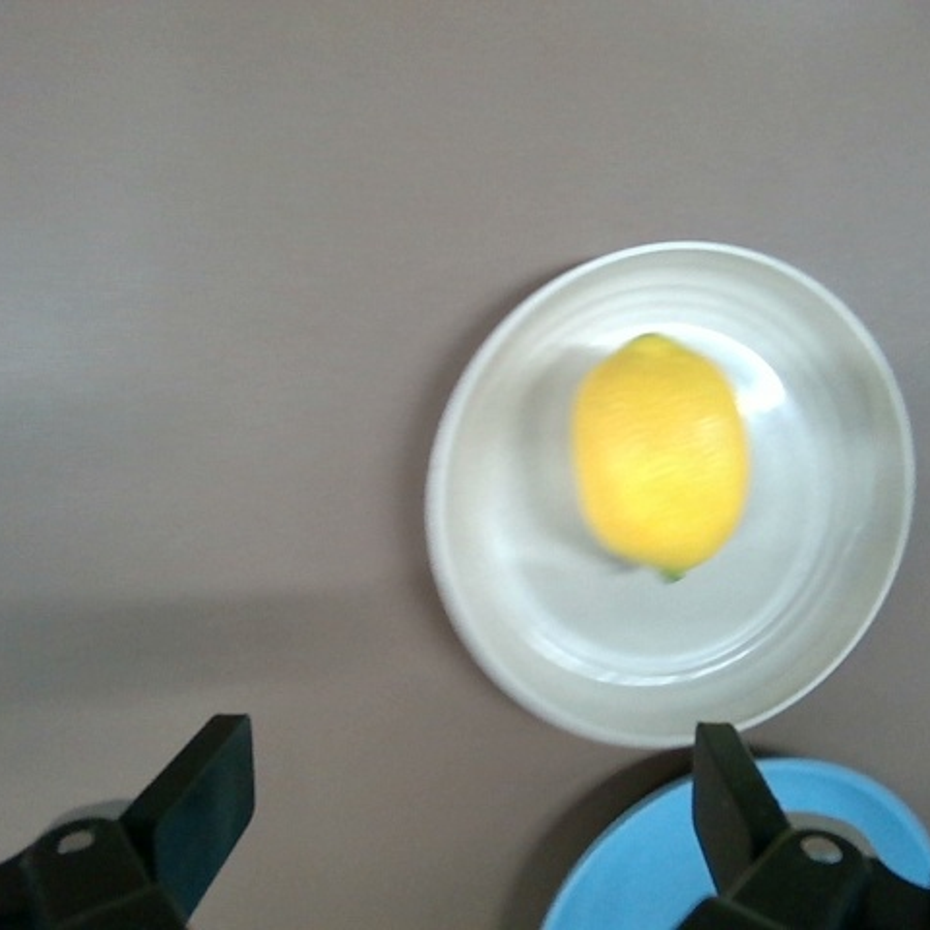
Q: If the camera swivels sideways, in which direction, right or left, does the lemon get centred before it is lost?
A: right
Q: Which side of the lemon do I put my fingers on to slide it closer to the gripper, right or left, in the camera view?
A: right
